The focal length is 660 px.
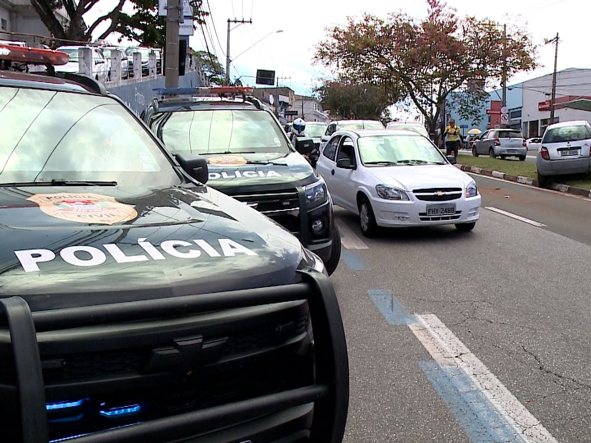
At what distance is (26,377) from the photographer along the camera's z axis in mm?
1779

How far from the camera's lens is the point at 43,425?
179cm

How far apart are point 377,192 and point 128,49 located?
22.7 metres

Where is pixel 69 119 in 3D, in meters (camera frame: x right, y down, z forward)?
(-1.25, -0.56, 3.69)

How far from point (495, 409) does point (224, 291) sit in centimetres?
232

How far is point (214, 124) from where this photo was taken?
7957 millimetres

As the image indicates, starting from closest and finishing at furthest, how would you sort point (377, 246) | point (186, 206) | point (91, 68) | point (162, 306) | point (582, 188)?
1. point (162, 306)
2. point (186, 206)
3. point (377, 246)
4. point (582, 188)
5. point (91, 68)

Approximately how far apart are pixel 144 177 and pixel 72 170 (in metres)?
0.39

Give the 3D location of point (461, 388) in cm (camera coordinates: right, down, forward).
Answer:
(106, 106, 418)

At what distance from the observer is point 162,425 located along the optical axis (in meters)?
1.98

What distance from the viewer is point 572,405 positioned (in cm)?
392

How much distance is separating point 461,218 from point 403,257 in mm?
1579

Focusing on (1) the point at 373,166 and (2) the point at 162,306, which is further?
(1) the point at 373,166

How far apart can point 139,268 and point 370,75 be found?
32.5 metres

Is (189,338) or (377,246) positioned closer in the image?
(189,338)

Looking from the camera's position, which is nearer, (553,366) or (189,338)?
(189,338)

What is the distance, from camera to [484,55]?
3177 centimetres

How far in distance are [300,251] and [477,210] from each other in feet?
24.1

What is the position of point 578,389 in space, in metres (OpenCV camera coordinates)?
(1.80, 1.07, 4.15)

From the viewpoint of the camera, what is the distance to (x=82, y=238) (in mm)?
2339

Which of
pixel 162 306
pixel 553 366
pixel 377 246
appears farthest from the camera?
pixel 377 246

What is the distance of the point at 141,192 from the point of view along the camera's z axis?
3.23m

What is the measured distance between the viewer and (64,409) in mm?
1967
